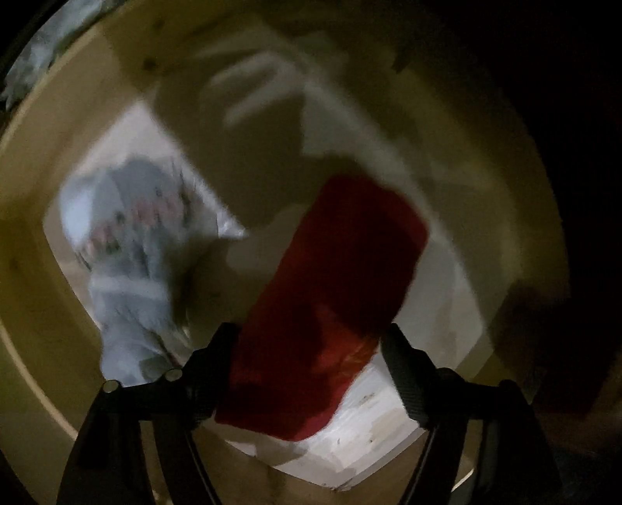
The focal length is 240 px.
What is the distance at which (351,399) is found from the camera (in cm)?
13.9

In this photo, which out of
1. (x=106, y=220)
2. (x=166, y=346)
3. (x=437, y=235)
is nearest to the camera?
(x=106, y=220)

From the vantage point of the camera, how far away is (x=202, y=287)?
11.3 cm

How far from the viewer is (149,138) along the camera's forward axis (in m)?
0.099

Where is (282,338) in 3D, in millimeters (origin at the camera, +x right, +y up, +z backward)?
(-11, -30, -93)

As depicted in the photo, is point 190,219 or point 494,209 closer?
point 190,219

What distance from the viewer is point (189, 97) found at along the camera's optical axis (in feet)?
0.332

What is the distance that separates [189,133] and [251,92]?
42mm

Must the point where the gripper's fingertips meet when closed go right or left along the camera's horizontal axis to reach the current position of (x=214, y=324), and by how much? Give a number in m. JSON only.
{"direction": "left", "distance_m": 0.051}

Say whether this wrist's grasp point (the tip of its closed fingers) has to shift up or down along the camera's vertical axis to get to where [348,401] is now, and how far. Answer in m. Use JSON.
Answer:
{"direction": "down", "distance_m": 0.054}

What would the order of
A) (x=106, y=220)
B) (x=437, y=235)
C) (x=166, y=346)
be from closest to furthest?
(x=106, y=220), (x=166, y=346), (x=437, y=235)

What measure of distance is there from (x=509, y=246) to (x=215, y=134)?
0.233 meters

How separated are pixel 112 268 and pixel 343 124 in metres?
0.144

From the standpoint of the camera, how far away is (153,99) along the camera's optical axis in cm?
9.5

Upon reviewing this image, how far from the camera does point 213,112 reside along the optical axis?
106mm

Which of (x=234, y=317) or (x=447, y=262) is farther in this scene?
(x=447, y=262)

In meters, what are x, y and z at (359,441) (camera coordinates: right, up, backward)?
(0.038, -0.137, -0.145)

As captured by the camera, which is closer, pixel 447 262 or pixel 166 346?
pixel 166 346

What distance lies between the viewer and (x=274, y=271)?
0.397 feet

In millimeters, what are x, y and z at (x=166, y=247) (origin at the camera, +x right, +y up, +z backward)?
(-70, 8, -102)

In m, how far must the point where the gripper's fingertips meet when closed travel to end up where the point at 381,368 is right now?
0.057

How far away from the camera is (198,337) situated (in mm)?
113

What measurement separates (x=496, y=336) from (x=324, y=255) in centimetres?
19.7

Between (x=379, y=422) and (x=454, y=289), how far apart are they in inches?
4.49

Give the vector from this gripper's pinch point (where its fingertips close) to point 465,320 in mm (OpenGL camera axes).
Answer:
(120, -8, -25)

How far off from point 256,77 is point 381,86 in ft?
0.258

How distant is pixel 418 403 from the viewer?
6.5 centimetres
